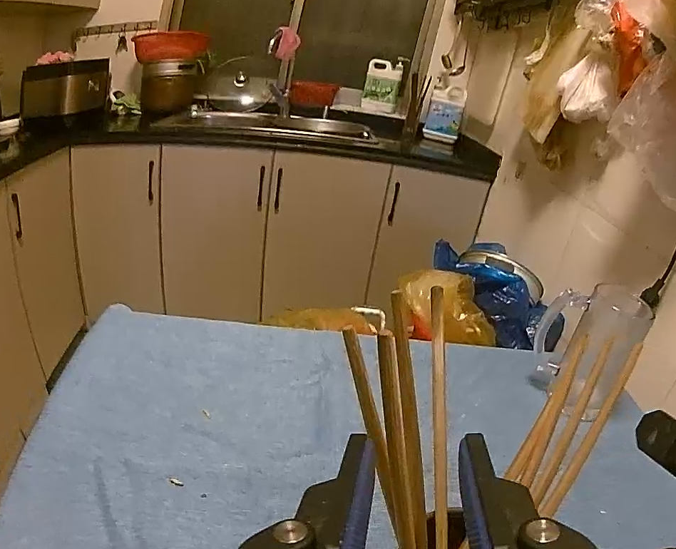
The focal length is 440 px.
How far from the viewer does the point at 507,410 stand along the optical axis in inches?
17.39

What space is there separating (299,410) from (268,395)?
3.6 cm

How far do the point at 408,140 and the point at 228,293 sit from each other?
2.816ft

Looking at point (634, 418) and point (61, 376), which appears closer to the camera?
point (61, 376)

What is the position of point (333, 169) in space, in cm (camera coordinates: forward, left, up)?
(133.8, 2.1, 32.6)

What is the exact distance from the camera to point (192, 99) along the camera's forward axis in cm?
164.2

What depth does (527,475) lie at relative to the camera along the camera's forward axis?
0.20 metres

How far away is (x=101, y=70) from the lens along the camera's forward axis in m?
1.22

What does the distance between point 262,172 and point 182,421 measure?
41.84 inches

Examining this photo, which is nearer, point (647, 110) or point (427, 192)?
point (647, 110)

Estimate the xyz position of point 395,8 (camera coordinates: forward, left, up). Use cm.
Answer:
(165.9, -19.2, 117.5)

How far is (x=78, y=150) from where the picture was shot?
123.9 centimetres

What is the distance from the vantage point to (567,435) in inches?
7.62

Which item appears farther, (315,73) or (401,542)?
(315,73)

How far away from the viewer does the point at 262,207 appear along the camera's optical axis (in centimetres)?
138.4

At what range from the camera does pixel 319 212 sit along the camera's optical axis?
1.40 meters

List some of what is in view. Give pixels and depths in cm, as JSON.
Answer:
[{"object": "blue cloth", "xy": [193, 430], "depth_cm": 36.5}]

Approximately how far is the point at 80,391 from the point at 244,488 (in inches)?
8.03
